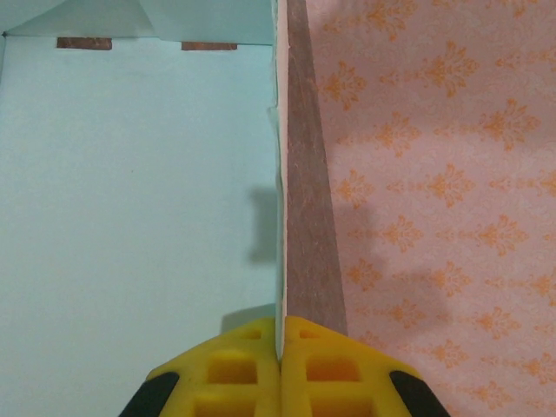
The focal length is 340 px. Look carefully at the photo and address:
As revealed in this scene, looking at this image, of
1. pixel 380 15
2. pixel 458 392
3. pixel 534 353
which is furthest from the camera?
pixel 458 392

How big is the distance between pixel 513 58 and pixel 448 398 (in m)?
0.530

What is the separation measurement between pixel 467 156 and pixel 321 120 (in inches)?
7.46

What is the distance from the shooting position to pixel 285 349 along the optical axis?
7.2 cm

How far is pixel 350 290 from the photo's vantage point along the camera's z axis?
1.826 feet

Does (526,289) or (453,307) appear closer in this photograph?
(526,289)

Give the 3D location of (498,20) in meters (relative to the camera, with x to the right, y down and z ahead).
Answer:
(0.229, -0.196, 0.355)

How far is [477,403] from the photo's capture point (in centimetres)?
55.4

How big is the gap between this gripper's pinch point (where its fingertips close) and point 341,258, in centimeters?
45.7

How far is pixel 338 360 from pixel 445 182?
0.422 meters

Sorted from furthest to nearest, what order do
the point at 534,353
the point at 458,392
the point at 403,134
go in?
the point at 458,392 > the point at 534,353 > the point at 403,134

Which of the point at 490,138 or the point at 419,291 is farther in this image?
the point at 419,291

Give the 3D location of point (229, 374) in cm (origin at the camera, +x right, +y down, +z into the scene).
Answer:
(-1.1, 3.7, 7.3)

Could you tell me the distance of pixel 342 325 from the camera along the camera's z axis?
55.7cm

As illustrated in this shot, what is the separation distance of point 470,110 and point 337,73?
0.165 meters

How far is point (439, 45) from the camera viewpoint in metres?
0.382

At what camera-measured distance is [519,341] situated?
48.5 cm

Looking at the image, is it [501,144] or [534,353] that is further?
[534,353]

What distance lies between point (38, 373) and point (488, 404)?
662 mm

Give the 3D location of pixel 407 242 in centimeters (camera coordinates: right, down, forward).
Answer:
(18.1, 5.4, 48.9)

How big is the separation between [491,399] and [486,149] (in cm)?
41.2

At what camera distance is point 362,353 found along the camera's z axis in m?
0.071

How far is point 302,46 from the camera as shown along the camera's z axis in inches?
15.81

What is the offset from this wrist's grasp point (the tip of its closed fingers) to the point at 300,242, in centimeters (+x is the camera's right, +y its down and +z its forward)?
(2.1, 0.7, 29.2)

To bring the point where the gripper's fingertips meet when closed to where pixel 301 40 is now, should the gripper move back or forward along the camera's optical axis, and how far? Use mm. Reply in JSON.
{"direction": "forward", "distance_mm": 305}

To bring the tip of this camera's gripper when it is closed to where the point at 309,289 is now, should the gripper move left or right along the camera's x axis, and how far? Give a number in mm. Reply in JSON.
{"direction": "right", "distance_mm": 34}

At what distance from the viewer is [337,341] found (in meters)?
0.075
